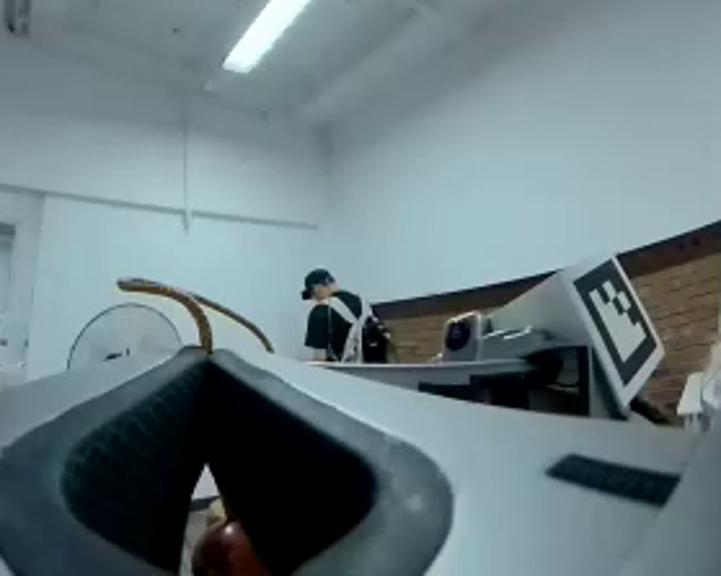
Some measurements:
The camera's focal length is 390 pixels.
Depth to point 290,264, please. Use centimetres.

It's about 334.6 cm away.

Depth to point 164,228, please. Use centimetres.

It's about 256.1 cm away.

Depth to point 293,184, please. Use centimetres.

It's about 339.9 cm away.

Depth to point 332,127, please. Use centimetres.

It's about 360.9 cm away.

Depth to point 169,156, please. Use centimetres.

It's about 256.4 cm away.

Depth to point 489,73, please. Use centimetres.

It's about 256.4 cm away.

